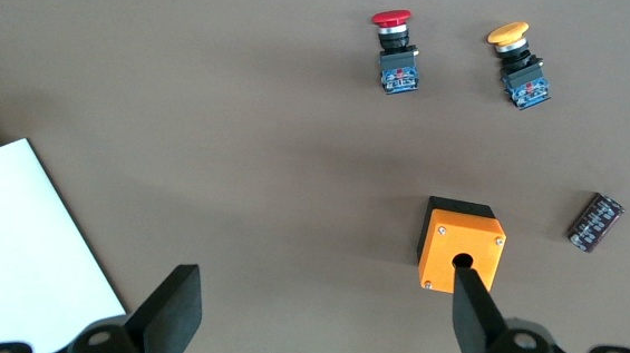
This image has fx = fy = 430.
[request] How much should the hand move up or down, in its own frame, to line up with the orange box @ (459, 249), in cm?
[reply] The up/down offset of the orange box @ (459, 249) from the tool axis, in the gripper's own frame, is 10.2 centimetres down.
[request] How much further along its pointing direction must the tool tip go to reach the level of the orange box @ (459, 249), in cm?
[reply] The forward offset of the orange box @ (459, 249) from the gripper's fingertips along the tool axis is 26.3 centimetres.
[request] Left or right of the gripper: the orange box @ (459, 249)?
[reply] Relative to my fingers, the orange box @ (459, 249) is on my right.
